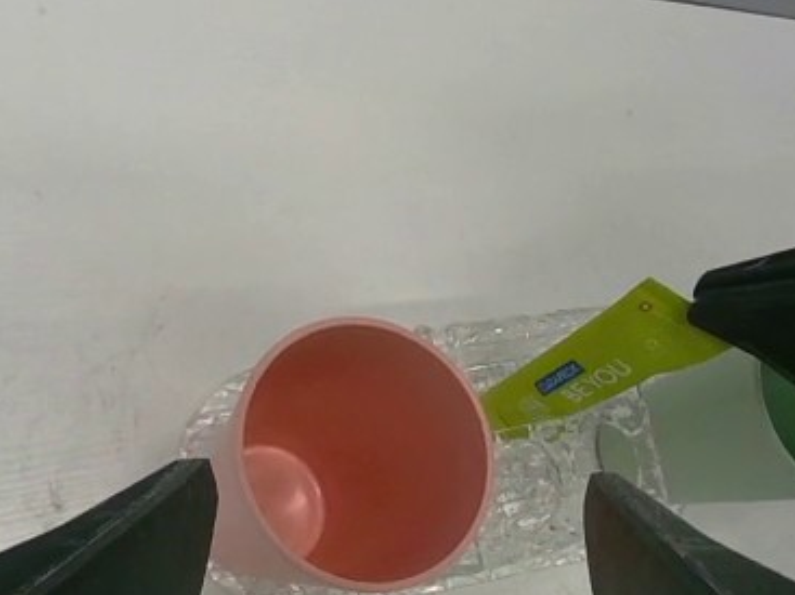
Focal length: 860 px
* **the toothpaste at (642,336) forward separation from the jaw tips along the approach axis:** 140 mm
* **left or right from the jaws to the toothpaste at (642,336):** Right
